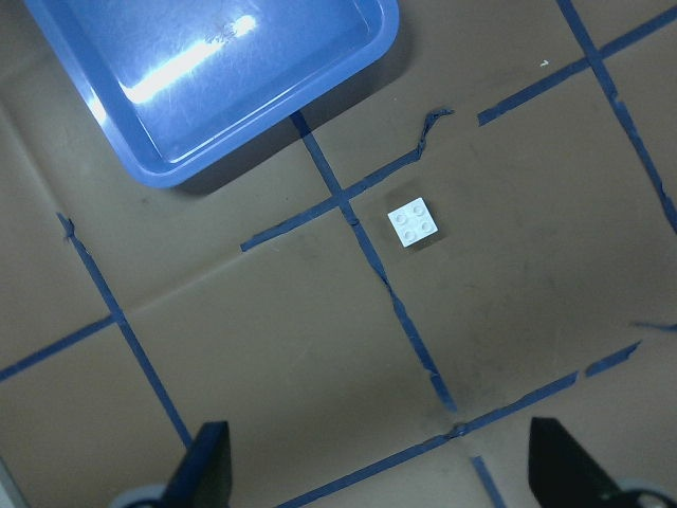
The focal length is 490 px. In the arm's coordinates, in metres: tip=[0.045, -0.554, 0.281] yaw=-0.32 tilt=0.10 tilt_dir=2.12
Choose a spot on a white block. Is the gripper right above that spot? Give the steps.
White block: pixel (413, 221)
Where the gripper would land: (379, 303)
Gap right in the picture ≈ 0.030 m
Gap up in the picture ≈ 0.072 m
Picture right, in the arm's axes = (cos(yaw), sin(yaw)) = (cos(-0.32), sin(-0.32)) = (0.949, -0.315)
Picture up, in the arm's axes = (-sin(yaw), cos(yaw)) = (0.315, 0.949)
Move = gap right * picture right + gap up * picture up = 0.030 * (0.949, -0.315) + 0.072 * (0.315, 0.949) = (0.051, 0.059) m
New position = tip + move = (0.045, -0.554) + (0.051, 0.059) = (0.096, -0.495) m
Length of the move = sqrt(0.051^2 + 0.059^2) = 0.078 m
Lined up (within 0.02 m)? 0.078 >= 0.02, so no
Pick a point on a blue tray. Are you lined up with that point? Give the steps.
Blue tray: pixel (180, 79)
Where the gripper would land: (379, 303)
Gap right in the picture ≈ -0.172 m
Gap up in the picture ≈ 0.202 m
Picture right, in the arm's axes = (cos(yaw), sin(yaw)) = (cos(-0.32), sin(-0.32)) = (0.949, -0.315)
Picture up, in the arm's axes = (-sin(yaw), cos(yaw)) = (0.315, 0.949)
Move = gap right * picture right + gap up * picture up = -0.172 * (0.949, -0.315) + 0.202 * (0.315, 0.949) = (-0.100, 0.246) m
New position = tip + move = (0.045, -0.554) + (-0.100, 0.246) = (-0.055, -0.308) m
Length of the move = sqrt((-0.100)^2 + 0.246^2) = 0.266 m
Lined up (within 0.02 m)? 0.266 >= 0.02, so no
